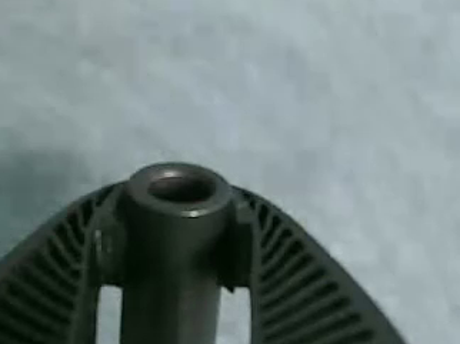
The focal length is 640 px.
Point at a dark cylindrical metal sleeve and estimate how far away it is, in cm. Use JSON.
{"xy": [162, 253], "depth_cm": 11.0}
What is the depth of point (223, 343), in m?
0.160
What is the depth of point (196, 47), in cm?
18.8
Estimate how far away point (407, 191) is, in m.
0.179
